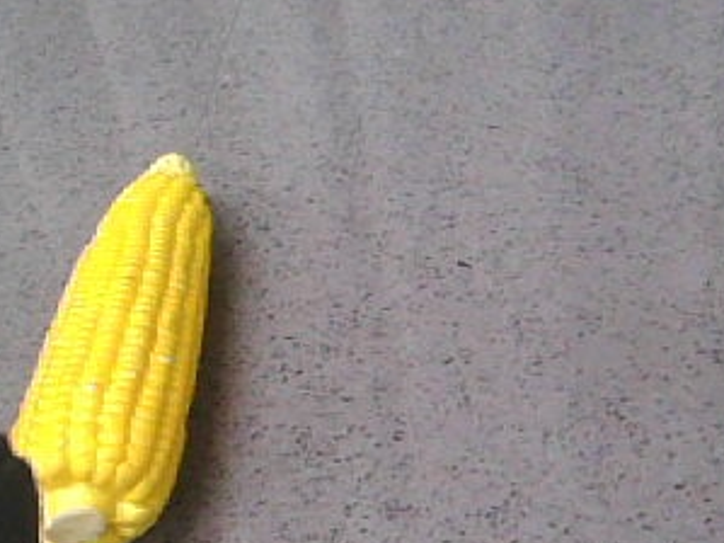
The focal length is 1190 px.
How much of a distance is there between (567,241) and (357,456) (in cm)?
12.5

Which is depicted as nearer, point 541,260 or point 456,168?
point 541,260

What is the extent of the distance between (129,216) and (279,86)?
0.544 ft

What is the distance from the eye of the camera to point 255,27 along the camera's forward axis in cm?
61.6

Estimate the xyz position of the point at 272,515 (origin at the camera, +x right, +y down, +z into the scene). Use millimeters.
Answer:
(-27, 72, 364)

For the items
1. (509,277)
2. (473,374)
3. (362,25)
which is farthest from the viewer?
(362,25)

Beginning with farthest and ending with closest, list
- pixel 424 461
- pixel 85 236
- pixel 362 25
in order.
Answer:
pixel 362 25 > pixel 85 236 > pixel 424 461

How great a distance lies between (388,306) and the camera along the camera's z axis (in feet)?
1.414

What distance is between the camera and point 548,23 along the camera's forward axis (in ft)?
1.906

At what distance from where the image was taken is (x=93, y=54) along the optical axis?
2.019 feet

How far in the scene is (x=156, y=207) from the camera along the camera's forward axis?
16.81 inches

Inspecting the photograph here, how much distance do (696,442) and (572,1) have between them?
299 millimetres

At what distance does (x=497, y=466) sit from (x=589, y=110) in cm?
20.6

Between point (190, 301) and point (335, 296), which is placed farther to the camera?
point (335, 296)

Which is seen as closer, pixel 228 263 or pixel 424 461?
pixel 424 461

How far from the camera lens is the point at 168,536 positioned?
1.191 feet

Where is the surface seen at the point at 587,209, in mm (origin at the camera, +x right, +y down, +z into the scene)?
(88, -24, 460)

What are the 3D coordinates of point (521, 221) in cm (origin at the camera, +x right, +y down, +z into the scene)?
(6.2, -1.9, 45.9)

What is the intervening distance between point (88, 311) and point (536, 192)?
7.38 inches

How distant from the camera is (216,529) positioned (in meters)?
0.363

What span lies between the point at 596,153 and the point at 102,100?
0.790ft

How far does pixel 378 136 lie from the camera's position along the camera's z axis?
20.46 inches

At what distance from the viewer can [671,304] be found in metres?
0.413
